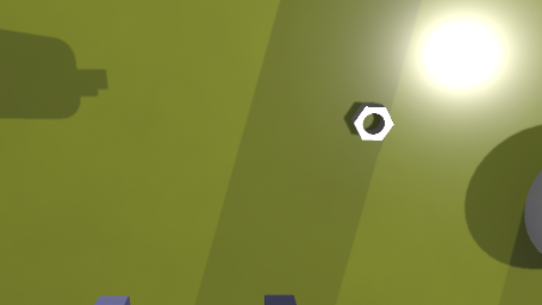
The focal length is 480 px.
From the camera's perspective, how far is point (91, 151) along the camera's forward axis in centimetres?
29.0

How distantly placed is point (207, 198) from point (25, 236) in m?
0.12

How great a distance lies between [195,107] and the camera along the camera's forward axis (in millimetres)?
284

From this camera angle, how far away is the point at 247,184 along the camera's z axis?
298mm

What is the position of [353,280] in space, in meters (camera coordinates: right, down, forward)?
(0.053, 0.084, 0.319)

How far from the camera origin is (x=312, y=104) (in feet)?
0.93

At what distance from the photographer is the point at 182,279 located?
1.041ft

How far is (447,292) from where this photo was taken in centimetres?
32.2

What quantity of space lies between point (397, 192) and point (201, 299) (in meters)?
0.15

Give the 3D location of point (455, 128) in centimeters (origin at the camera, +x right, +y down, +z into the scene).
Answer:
(10.7, -1.4, 29.0)

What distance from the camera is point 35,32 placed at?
26.9 cm

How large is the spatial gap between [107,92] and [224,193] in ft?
0.31

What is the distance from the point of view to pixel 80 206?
30.1 centimetres
